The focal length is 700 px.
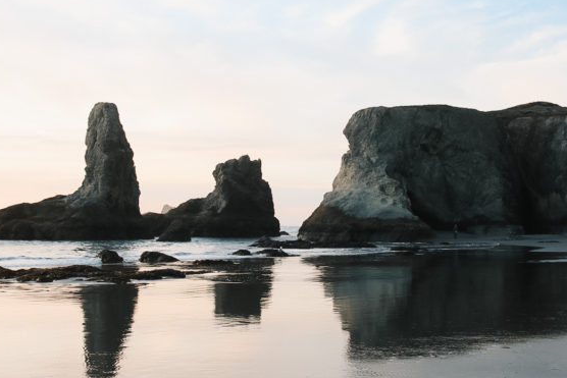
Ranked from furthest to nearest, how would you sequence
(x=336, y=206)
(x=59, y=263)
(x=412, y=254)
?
1. (x=336, y=206)
2. (x=412, y=254)
3. (x=59, y=263)

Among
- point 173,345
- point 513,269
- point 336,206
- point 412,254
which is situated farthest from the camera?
point 336,206

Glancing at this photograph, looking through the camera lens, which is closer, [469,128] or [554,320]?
[554,320]

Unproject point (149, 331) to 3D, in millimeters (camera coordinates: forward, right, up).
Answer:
(10571, -1941, -2097)

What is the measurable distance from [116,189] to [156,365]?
66.3 metres

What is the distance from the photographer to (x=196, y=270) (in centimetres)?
2513

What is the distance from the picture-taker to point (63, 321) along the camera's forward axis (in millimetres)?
11798

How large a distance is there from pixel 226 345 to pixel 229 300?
229 inches

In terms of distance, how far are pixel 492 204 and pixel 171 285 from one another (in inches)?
1934

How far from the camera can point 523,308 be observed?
12356 millimetres

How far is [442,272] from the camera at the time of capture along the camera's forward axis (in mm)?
21956

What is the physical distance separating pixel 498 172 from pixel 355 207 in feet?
52.8

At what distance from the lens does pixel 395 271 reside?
22.9m

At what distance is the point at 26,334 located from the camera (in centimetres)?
1042

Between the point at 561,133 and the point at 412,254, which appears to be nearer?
the point at 412,254

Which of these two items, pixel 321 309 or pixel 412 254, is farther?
pixel 412 254

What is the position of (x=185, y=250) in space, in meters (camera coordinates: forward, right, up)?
(45.88, -6.20, -3.93)

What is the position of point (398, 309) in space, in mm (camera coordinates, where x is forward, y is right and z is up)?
(12802, 2125, -2229)

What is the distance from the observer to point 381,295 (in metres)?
15.2

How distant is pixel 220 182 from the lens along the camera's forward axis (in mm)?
77963

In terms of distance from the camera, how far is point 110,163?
72.2 metres

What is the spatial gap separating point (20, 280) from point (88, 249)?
2640cm

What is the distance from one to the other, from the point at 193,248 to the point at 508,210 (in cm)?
3006
